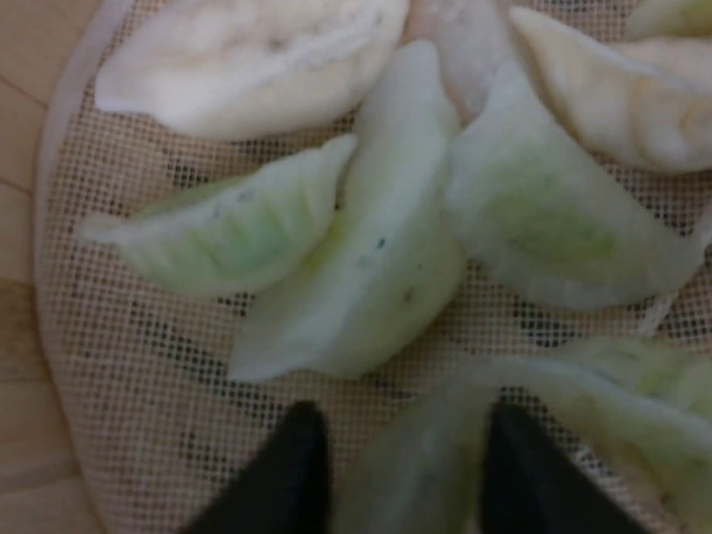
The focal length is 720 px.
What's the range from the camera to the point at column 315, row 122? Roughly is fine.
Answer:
121 millimetres.
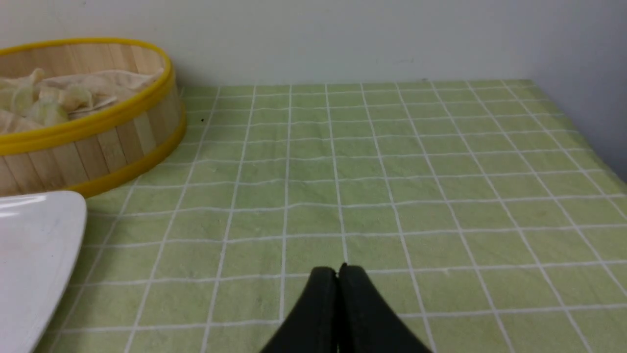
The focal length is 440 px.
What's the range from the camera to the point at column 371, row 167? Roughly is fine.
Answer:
429 millimetres.
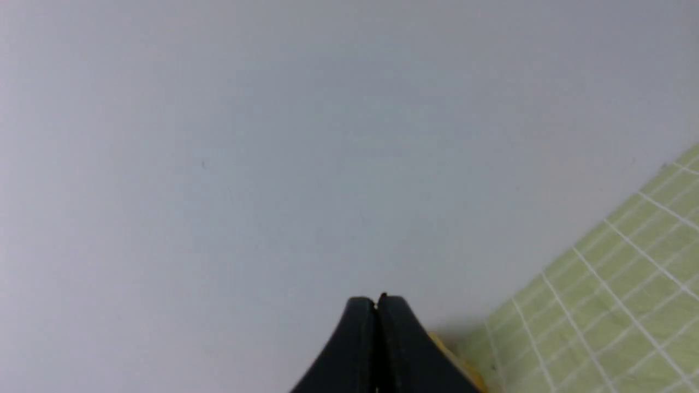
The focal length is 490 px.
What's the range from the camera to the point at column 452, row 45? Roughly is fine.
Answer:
531 millimetres.
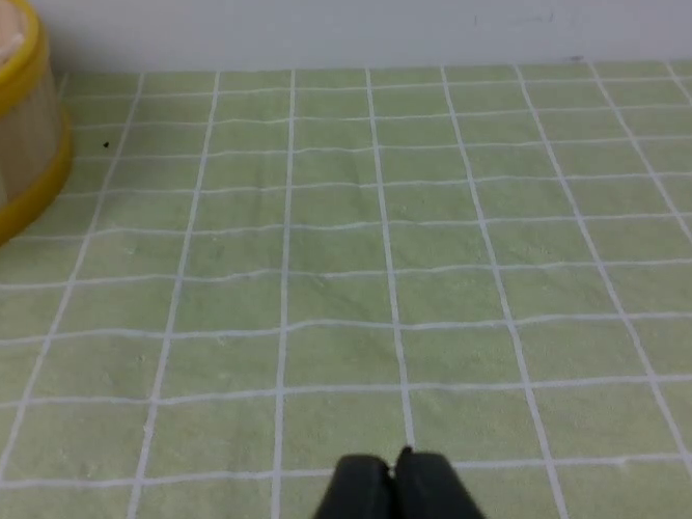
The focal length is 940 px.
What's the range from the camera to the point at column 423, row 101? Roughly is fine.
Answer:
558 millimetres.
